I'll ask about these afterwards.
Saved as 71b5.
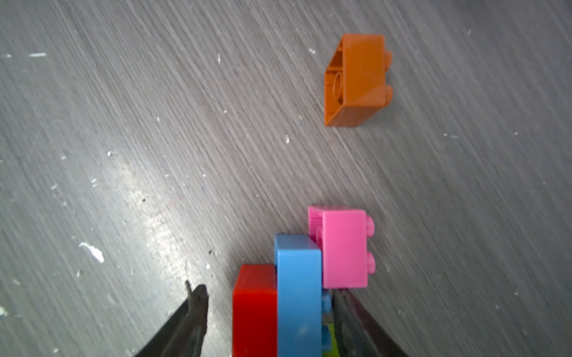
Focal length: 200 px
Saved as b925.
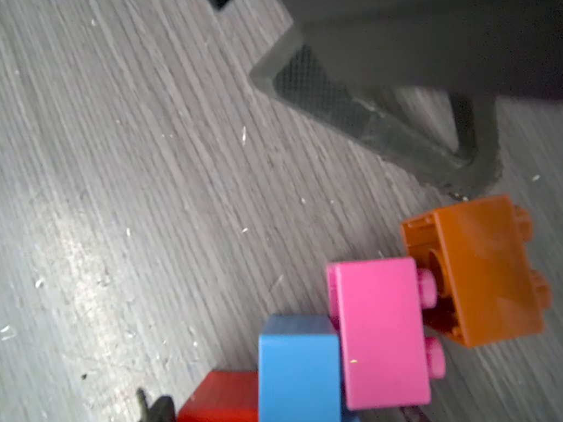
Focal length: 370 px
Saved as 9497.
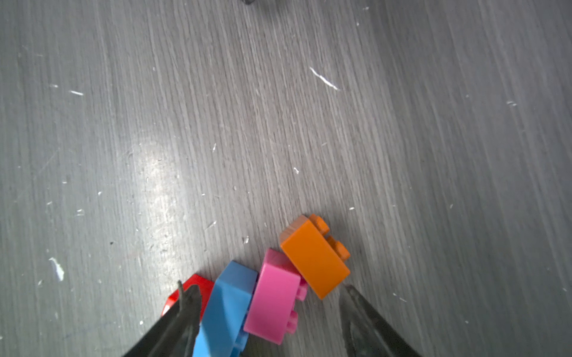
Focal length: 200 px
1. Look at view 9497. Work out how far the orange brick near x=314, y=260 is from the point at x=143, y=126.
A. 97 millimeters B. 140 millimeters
B
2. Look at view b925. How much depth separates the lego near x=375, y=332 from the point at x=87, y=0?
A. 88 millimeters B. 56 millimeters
B
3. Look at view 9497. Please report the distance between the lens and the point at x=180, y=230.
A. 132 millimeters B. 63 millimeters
A
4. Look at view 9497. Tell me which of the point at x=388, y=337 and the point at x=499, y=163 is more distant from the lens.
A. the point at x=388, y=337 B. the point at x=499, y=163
B
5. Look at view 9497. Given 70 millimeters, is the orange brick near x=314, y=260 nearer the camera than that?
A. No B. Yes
A
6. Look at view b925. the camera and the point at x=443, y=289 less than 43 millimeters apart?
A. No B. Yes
A
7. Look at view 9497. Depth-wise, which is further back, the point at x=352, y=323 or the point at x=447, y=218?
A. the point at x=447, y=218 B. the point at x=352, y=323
A
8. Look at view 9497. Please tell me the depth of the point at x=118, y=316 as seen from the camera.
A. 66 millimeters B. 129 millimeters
B
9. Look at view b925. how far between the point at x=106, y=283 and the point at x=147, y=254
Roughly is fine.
16 millimeters
